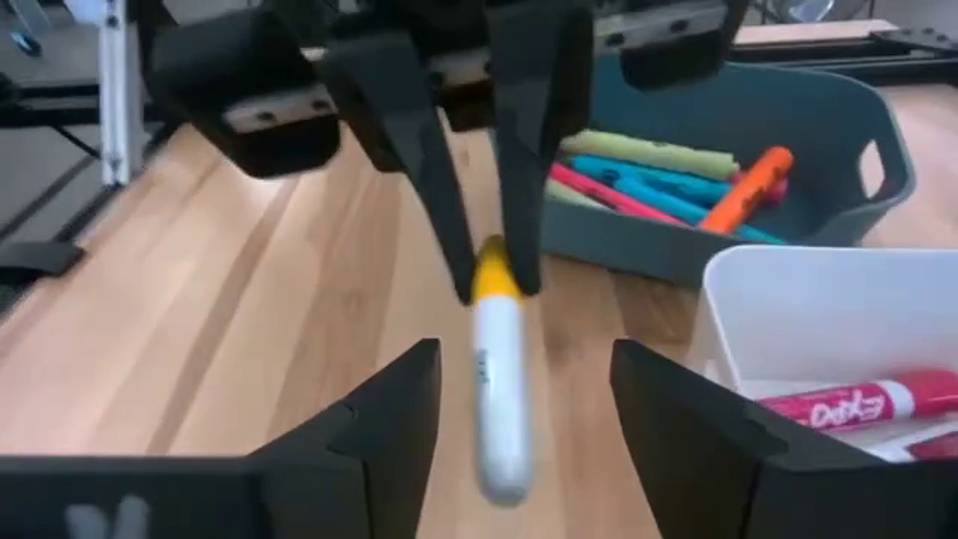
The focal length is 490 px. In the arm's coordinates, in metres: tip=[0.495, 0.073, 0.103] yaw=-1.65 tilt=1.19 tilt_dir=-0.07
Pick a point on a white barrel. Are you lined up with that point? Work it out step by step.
White barrel: at (497, 404)
Where the gripper would land if lowered vertically: (528, 354)
Error right in the picture ≈ -0.008 m
Error up in the picture ≈ -0.015 m
Picture right, in the arm's axes = (cos(yaw), sin(yaw)) = (cos(-1.65), sin(-1.65)) = (-0.079, -0.997)
Picture up, in the arm's axes = (-sin(yaw), cos(yaw)) = (0.997, -0.079)
Move = error right × picture right + error up × picture up = -0.008 × (-0.079, -0.997) + (-0.015) × (0.997, -0.079) = (-0.014, 0.009) m
Target = tip + move = (0.495, 0.073) + (-0.014, 0.009) = (0.481, 0.082) m
Length of the move = √((-0.014)² + 0.009²) = 0.017 m
Lined up (within 0.02 m)? 0.017 < 0.02, so yes
